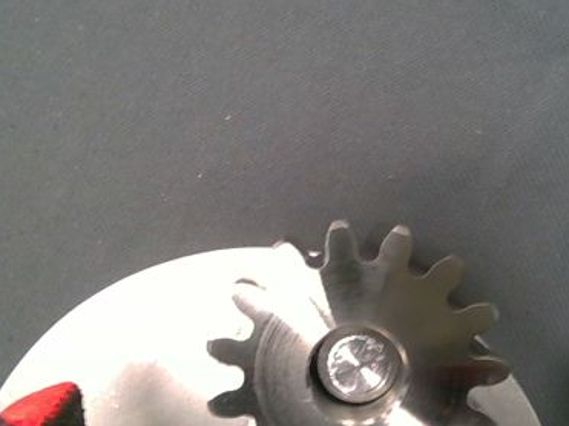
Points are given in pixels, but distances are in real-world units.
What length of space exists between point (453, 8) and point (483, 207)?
0.151 feet

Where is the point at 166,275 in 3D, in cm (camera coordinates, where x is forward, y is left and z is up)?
(12.3, 2.4, -1.3)

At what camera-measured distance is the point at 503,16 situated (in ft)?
0.441

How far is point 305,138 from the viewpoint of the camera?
0.131 meters

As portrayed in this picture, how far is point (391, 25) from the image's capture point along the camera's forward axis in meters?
0.134

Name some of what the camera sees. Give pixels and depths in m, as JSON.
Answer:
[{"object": "plate", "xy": [144, 365], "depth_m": 0.121}, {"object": "larger gear", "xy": [405, 348], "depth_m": 0.088}]

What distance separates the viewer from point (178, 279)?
12.3 centimetres

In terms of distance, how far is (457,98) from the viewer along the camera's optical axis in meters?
0.133

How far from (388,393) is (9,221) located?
3.51 inches

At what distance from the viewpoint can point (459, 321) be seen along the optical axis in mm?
89

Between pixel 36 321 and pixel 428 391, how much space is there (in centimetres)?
8.6

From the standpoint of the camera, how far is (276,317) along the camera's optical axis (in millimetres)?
90

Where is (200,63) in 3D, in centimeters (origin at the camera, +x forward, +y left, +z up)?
(13.2, 1.8, 3.3)

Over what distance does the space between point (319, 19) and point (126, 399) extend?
92 mm

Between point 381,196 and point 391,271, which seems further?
point 381,196

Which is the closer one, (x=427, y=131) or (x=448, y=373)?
(x=448, y=373)

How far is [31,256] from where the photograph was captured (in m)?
0.129
